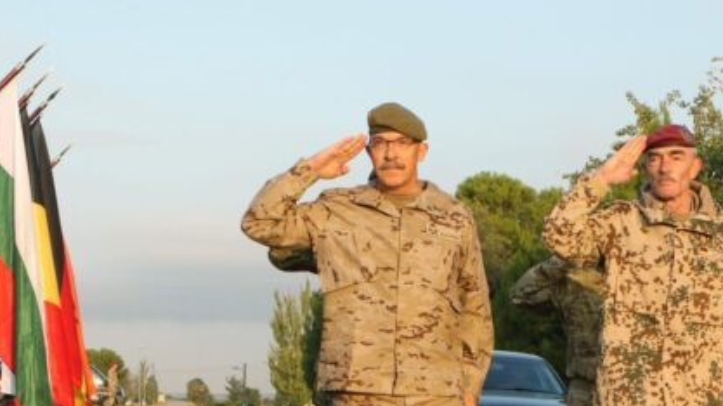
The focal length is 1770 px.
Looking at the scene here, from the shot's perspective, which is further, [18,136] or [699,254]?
[18,136]

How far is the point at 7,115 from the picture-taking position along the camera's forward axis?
55.6 feet

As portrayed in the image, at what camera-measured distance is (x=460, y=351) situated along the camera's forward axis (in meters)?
7.38

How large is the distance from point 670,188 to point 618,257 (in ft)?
1.20

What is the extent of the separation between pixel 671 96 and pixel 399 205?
36.8m

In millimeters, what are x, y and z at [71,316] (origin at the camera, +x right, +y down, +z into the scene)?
(-3066, 1203, 18718)

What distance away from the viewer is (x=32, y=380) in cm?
1541

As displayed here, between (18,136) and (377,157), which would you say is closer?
(377,157)

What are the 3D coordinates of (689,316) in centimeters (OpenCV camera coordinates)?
(137, 47, 741)

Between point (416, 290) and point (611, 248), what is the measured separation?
935mm

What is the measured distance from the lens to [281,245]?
737 centimetres

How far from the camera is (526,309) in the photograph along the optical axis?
10475 mm

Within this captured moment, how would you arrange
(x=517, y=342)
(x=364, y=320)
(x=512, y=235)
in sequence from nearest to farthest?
(x=364, y=320), (x=517, y=342), (x=512, y=235)

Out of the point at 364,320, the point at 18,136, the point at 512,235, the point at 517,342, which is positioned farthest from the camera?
the point at 512,235

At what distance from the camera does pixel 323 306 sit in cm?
733

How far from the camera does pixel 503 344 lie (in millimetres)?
51181

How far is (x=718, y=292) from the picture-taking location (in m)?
7.47

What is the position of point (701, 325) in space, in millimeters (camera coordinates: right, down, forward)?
(1416, 510, 7408)

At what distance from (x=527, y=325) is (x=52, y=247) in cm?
3226

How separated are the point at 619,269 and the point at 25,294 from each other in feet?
30.6

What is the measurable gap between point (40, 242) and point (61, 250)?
0.37 meters

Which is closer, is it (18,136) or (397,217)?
(397,217)

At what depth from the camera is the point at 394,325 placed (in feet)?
23.4
